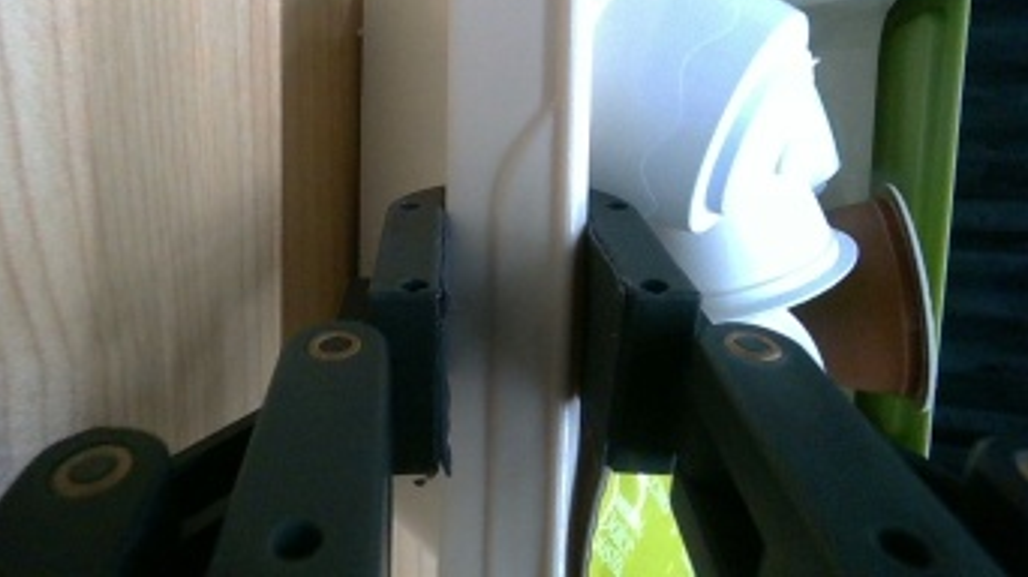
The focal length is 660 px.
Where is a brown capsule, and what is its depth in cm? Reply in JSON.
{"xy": [882, 308], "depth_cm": 17.2}
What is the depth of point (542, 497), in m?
0.087
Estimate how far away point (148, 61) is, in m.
0.089
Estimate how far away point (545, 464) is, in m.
0.086
